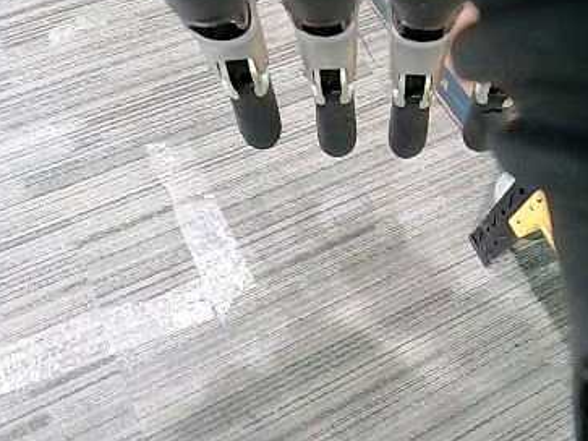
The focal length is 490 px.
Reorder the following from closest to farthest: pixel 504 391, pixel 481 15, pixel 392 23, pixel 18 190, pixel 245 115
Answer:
pixel 481 15, pixel 392 23, pixel 245 115, pixel 504 391, pixel 18 190

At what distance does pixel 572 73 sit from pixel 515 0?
11mm

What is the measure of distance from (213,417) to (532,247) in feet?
1.403

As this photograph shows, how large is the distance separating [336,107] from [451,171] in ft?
1.609

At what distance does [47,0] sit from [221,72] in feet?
2.359

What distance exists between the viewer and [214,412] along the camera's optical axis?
54.9 centimetres

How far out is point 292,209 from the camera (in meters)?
0.620

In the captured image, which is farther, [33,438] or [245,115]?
[33,438]

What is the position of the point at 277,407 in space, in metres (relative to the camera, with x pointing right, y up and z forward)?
(-0.016, -0.204, 0.543)

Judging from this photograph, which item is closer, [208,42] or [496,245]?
[208,42]

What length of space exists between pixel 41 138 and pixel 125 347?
28.9 centimetres

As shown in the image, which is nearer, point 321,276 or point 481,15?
point 481,15

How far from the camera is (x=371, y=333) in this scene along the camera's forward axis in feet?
1.833

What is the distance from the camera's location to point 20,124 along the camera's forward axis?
0.687m

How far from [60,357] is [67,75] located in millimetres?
360

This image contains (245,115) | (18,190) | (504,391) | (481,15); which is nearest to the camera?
(481,15)

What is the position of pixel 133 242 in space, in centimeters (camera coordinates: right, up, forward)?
(-18.4, -2.6, 62.2)

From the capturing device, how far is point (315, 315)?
1.881 feet

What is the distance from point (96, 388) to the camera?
0.569 meters

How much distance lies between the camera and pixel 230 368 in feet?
1.848

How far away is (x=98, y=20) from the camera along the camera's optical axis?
73.2 centimetres

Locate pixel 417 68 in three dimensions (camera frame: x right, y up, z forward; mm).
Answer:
(36, 44, 139)

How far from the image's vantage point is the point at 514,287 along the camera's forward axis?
56.5cm
